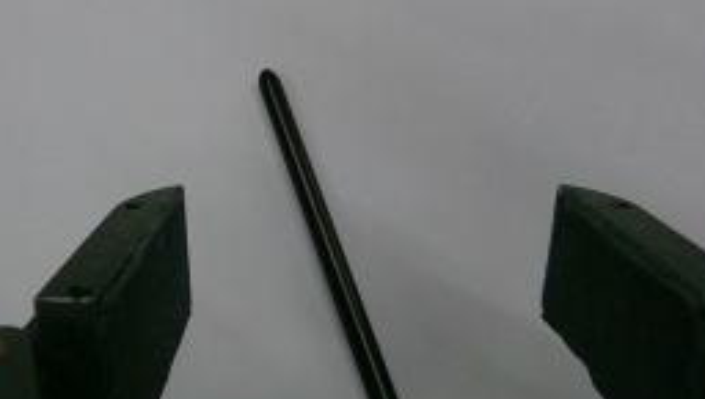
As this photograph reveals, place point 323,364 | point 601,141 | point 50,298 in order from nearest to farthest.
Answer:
point 50,298 < point 323,364 < point 601,141

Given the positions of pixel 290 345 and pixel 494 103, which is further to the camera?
pixel 494 103

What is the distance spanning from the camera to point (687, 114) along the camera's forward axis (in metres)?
0.17

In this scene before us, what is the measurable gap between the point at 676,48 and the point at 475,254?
89 millimetres

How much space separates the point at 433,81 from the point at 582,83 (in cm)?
4.1

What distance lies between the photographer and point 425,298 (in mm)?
139

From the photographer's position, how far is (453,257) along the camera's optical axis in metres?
0.14

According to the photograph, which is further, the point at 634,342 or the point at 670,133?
the point at 670,133

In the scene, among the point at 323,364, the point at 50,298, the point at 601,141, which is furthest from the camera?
the point at 601,141

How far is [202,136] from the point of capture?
0.15 meters

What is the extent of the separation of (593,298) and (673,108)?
0.329 ft

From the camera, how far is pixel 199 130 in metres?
0.15

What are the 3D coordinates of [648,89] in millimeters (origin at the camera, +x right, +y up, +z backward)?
(81, 30, -167)

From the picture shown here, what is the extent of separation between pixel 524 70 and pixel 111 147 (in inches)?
4.42

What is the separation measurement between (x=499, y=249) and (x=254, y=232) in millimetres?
59

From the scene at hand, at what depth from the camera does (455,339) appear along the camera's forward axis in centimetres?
13.6

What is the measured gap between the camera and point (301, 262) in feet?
0.46

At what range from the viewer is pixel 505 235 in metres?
0.15

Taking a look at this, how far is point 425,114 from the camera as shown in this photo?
0.16 m

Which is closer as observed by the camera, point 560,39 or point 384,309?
point 384,309

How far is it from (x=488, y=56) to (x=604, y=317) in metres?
0.10

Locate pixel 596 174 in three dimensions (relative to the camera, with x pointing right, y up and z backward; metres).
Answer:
(0.062, 0.006, -0.155)

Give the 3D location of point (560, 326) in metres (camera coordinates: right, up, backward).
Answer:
(0.033, -0.020, -0.098)
